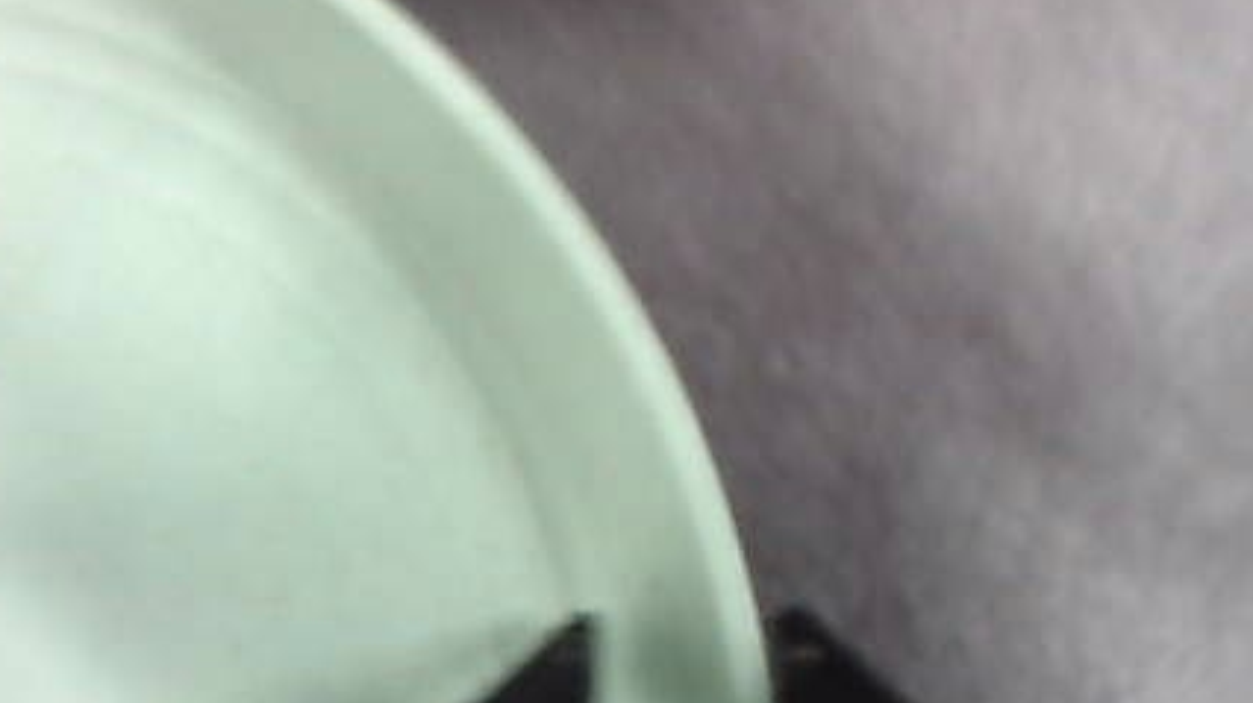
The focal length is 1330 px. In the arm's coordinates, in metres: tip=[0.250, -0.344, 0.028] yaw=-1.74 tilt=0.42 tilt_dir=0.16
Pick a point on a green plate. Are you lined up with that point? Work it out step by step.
Green plate: at (204, 398)
Going straight down, the gripper lands at: (685, 657)
Gap right in the image ~ -0.050 m
Gap up in the image ~ 0.027 m
Image right, in the arm's axes = (cos(yaw), sin(yaw)) = (cos(-1.74), sin(-1.74)) = (-0.168, -0.986)
Image up, in the arm's axes = (-sin(yaw), cos(yaw)) = (0.986, -0.168)
Move = gap right * image right + gap up * image up = -0.050 * (-0.168, -0.986) + 0.027 * (0.986, -0.168) = (0.035, 0.045) m
Goal = tip + move = (0.250, -0.344) + (0.035, 0.045) = (0.285, -0.299) m
Length of the move = sqrt(0.035**2 + 0.045**2) = 0.057 m
Lined up (within 0.02 m)? 0.057 >= 0.02, so no
